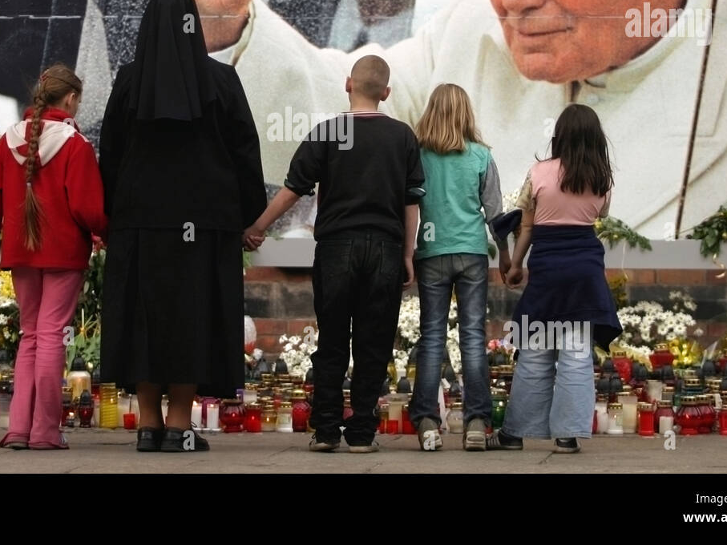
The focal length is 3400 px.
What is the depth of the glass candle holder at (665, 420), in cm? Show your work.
Opposite edges: (661, 400), (664, 434)
Actual size ≈ 17.8 cm
Size in pixels = √((664 - 661)² + (434 - 400)²) = 34 px
Depth = focal length × actual size / size in pixels = 3400 × 17.8 / 34 = 1780.0 cm
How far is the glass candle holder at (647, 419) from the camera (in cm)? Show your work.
Opposite edges: (646, 402), (646, 436)
Actual size ≈ 17.9 cm
Size in pixels = 436 - 402 = 34 px
Depth = focal length × actual size / size in pixels = 3400 × 17.9 / 34 = 1790.0 cm
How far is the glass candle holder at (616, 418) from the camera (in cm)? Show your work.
Opposite edges: (614, 402), (614, 435)
Actual size ≈ 17.0 cm
Size in pixels = 435 - 402 = 33 px
Depth = focal length × actual size / size in pixels = 3400 × 17.0 / 33 = 1751.5 cm
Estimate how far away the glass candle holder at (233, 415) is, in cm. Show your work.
Opposite edges: (231, 400), (231, 433)
Actual size ≈ 16.8 cm
Size in pixels = 433 - 400 = 33 px
Depth = focal length × actual size / size in pixels = 3400 × 16.8 / 33 = 1730.9 cm
